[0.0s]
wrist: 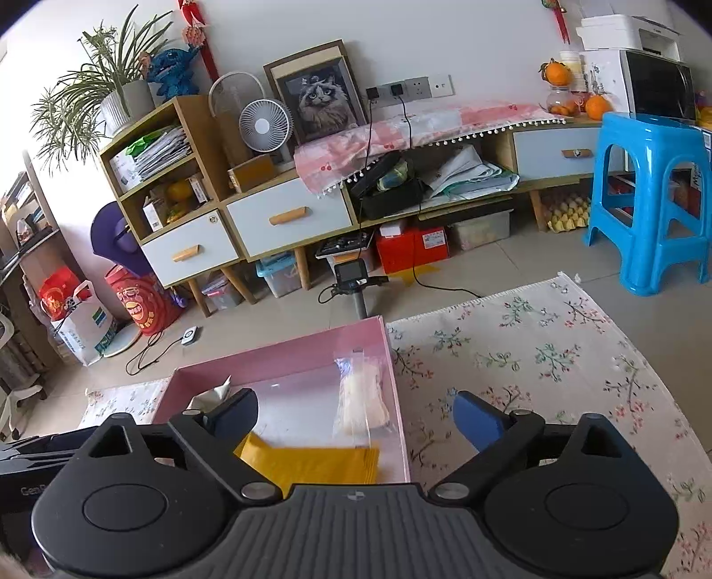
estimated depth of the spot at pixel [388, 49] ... 35.1 inches
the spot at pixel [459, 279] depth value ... 38.1 inches
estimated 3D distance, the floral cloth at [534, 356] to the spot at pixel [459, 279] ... 28.4 inches
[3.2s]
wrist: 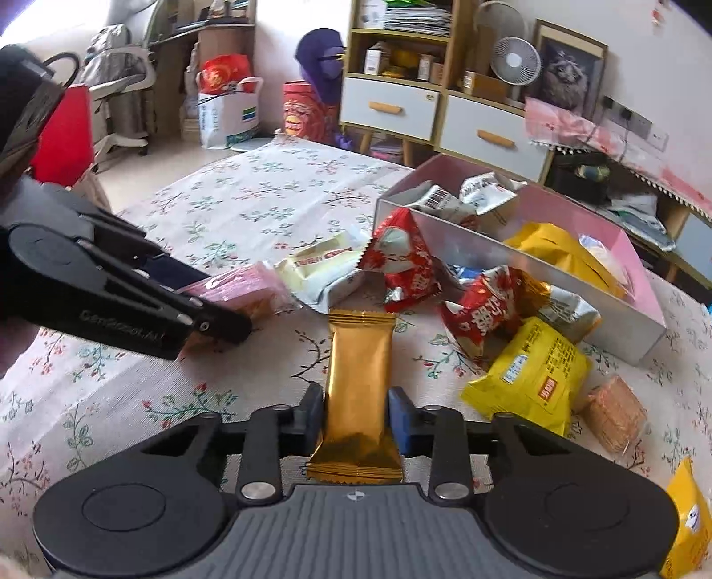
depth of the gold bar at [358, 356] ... 5.6 inches
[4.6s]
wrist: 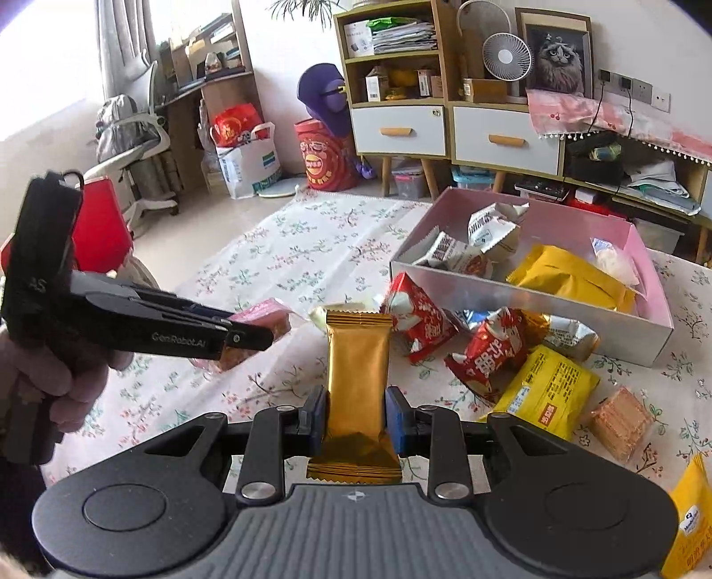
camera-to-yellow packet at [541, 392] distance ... 7.3 inches
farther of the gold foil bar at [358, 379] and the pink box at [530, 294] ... the pink box
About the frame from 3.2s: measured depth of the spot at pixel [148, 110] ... 62.9 inches
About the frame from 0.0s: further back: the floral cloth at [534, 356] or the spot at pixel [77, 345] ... the spot at pixel [77, 345]
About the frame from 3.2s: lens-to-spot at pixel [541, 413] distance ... 5.8 inches
